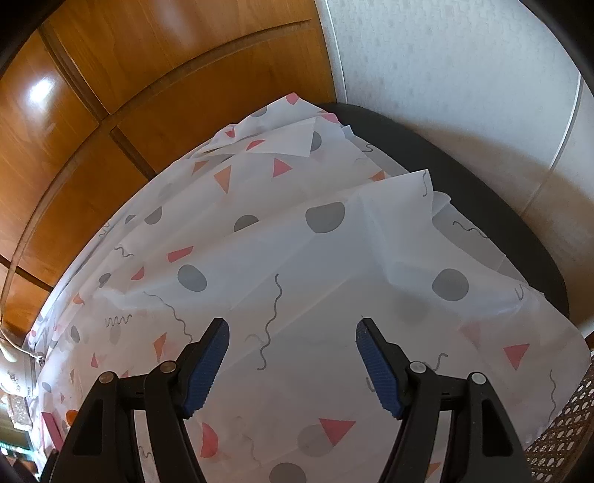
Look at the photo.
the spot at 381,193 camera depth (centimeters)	15.9
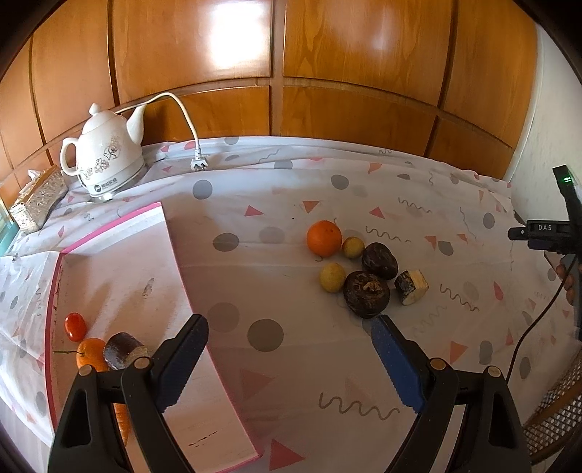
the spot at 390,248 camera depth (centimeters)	26.7
